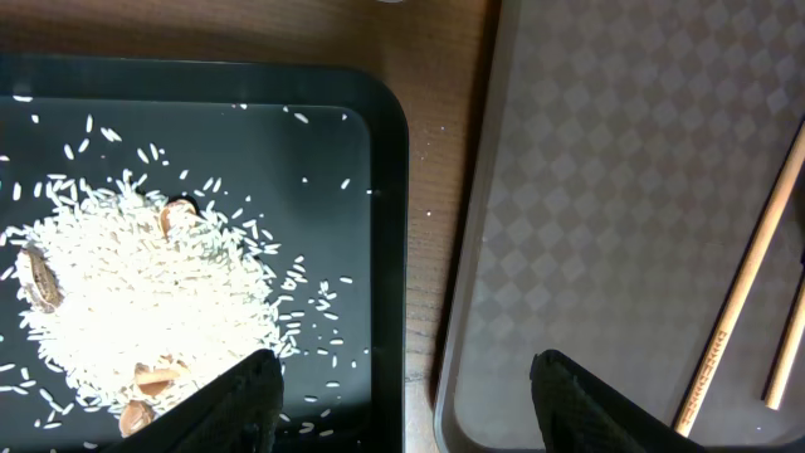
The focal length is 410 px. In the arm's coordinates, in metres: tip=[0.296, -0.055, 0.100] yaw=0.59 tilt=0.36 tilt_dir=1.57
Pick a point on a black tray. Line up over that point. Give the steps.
Black tray: at (169, 102)
Going straight down, the gripper lands at: (358, 263)
Gap right in the picture ≈ -0.079 m
Gap up in the picture ≈ 0.072 m
Picture right, in the arm's axes = (cos(yaw), sin(yaw)) = (cos(0.59), sin(0.59)) = (0.831, 0.556)
Picture up, in the arm's axes = (-sin(yaw), cos(yaw)) = (-0.556, 0.831)
Move = gap right × picture right + gap up × picture up = -0.079 × (0.831, 0.556) + 0.072 × (-0.556, 0.831) = (-0.106, 0.016) m
Target = tip + move = (0.296, -0.055) + (-0.106, 0.016) = (0.190, -0.039) m
Distance to move = √((-0.106)² + 0.016²) = 0.107 m
Lined up to begin with (within 0.02 m)? 0.107 ≥ 0.02, so no
